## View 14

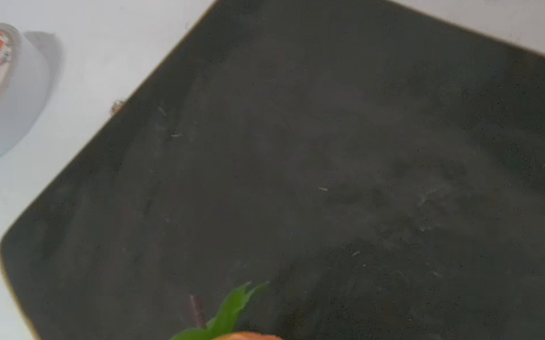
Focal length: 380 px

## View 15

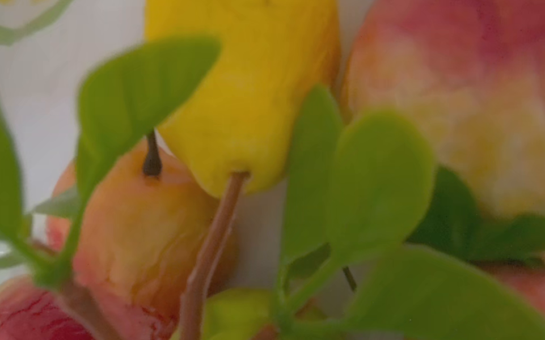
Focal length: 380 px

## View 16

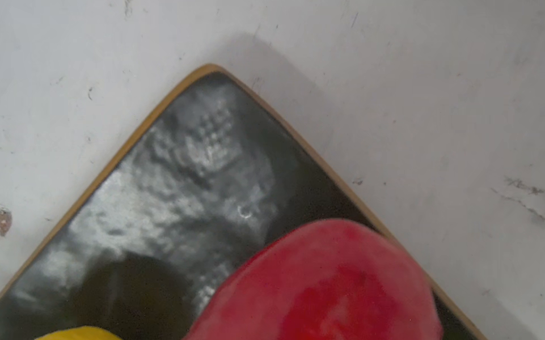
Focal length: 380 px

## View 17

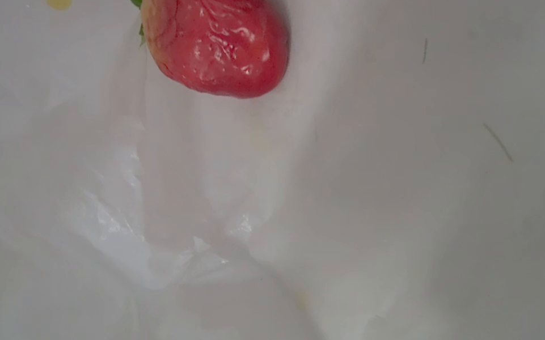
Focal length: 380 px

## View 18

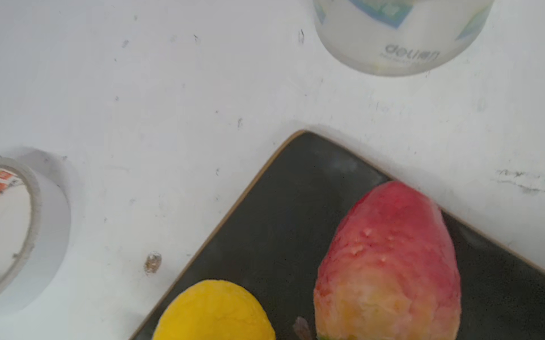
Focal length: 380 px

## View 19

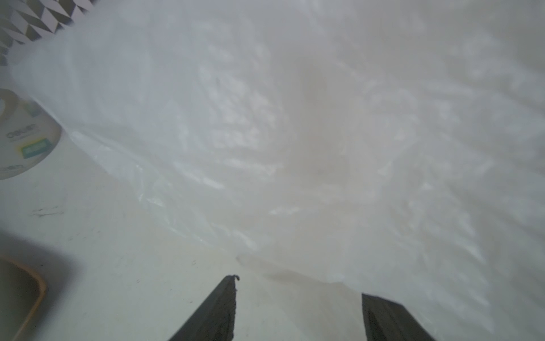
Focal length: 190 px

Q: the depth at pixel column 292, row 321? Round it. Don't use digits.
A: Seventeen centimetres.
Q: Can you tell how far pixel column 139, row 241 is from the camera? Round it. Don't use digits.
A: Twenty centimetres.
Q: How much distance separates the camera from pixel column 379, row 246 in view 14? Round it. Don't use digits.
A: Fourteen centimetres.
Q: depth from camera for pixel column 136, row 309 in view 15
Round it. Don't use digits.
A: Ten centimetres.
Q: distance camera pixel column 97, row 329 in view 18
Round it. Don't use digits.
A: Twenty centimetres.
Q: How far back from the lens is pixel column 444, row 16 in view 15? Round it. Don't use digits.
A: Seven centimetres.
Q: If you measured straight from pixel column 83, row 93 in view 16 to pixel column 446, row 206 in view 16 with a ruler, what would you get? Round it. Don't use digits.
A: Fourteen centimetres.
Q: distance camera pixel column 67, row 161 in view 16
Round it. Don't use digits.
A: Fourteen centimetres.
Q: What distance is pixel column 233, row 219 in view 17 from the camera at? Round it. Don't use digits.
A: Nineteen centimetres.
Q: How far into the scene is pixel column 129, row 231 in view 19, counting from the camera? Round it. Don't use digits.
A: Twenty centimetres.
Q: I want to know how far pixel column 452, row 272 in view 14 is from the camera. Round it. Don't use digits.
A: Thirteen centimetres.
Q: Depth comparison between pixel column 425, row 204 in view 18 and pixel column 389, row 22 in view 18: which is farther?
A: Pixel column 389, row 22 in view 18.
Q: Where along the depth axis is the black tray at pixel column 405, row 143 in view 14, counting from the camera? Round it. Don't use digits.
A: Sixteen centimetres.
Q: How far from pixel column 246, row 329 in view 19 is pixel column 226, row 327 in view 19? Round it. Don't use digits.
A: Ten centimetres.
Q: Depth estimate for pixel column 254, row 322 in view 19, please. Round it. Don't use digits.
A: Seventeen centimetres.
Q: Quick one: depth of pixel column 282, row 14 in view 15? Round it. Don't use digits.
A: Nine centimetres.
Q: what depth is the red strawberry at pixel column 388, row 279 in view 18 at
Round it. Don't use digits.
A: Fourteen centimetres.
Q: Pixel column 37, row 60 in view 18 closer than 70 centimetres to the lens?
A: Yep.
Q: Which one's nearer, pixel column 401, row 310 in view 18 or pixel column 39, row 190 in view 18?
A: Pixel column 401, row 310 in view 18.
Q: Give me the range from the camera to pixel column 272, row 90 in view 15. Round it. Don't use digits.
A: Eight centimetres.
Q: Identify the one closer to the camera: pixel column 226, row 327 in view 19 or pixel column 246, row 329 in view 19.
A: Pixel column 226, row 327 in view 19.
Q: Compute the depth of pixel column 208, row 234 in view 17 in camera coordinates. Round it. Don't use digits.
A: Twenty centimetres.
